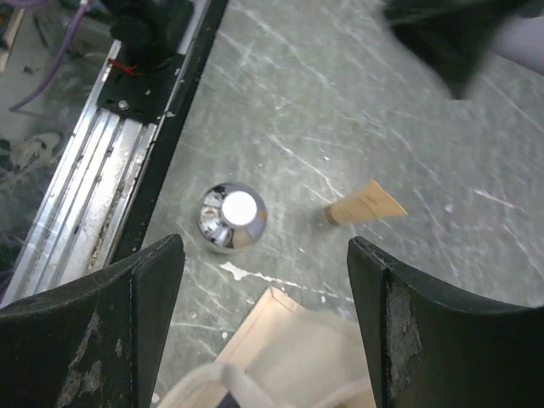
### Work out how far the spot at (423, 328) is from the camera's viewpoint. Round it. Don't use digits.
Eight centimetres.

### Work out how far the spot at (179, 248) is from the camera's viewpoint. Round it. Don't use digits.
Fourteen centimetres.

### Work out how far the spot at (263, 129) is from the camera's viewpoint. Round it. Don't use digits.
Forty-nine centimetres.

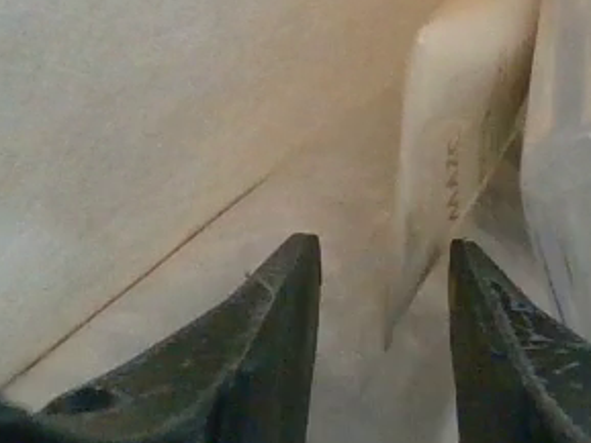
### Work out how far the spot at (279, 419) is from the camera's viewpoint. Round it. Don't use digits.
Ten centimetres.

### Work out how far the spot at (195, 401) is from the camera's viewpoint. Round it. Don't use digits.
Eight centimetres.

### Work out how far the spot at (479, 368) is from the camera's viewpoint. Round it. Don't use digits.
Nine centimetres.

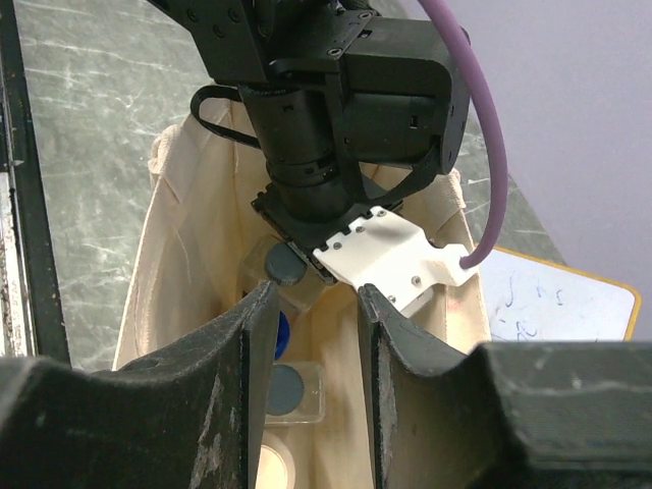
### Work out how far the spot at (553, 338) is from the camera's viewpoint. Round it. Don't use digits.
Forty-six centimetres.

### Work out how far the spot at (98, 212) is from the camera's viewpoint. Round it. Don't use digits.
Forty-nine centimetres.

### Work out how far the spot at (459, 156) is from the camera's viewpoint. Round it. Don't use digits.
Seventy centimetres.

